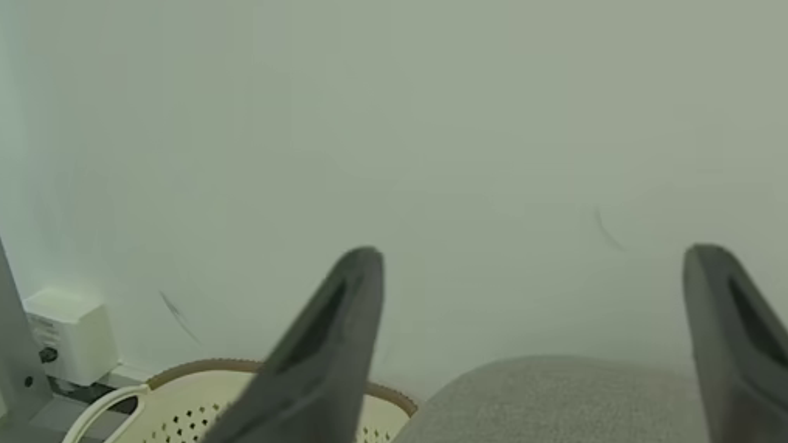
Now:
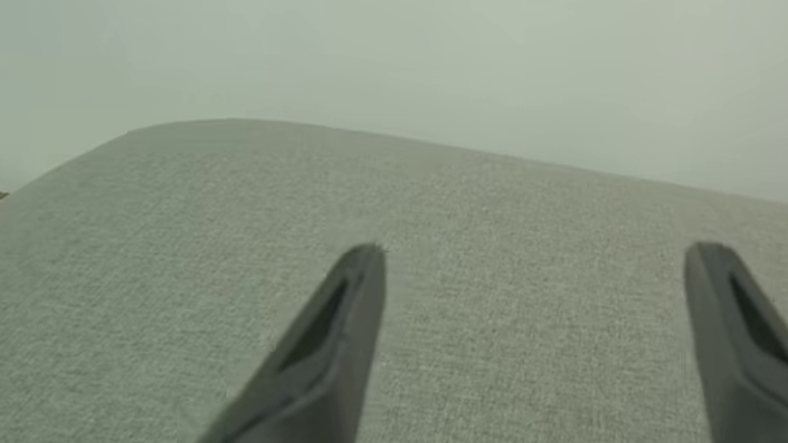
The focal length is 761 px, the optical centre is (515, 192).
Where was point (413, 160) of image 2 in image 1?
out of view
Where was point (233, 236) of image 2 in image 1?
out of view
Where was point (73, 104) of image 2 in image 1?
hidden
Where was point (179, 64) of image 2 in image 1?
[490, 255]
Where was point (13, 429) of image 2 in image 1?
out of view
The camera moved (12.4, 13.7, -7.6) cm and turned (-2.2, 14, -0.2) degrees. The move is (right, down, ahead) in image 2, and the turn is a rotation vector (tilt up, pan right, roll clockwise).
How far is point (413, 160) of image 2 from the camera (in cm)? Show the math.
Same point in image 1: out of view, so can't triangulate
Estimated depth: about 44.9 cm
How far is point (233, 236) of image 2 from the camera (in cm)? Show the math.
Same point in image 1: out of view, so can't triangulate
Estimated depth: about 34.9 cm
